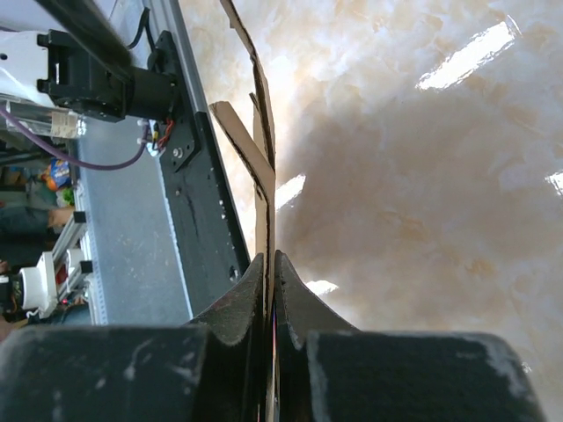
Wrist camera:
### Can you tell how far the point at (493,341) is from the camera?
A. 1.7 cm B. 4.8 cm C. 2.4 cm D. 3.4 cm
D. 3.4 cm

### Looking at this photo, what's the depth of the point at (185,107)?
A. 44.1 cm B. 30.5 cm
A. 44.1 cm

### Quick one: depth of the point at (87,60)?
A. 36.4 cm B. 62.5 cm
A. 36.4 cm

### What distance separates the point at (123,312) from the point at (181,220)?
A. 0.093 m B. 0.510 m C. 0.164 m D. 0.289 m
D. 0.289 m

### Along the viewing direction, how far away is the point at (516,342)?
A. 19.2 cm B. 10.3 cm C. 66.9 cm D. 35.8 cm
A. 19.2 cm

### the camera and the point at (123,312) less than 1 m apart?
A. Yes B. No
A. Yes

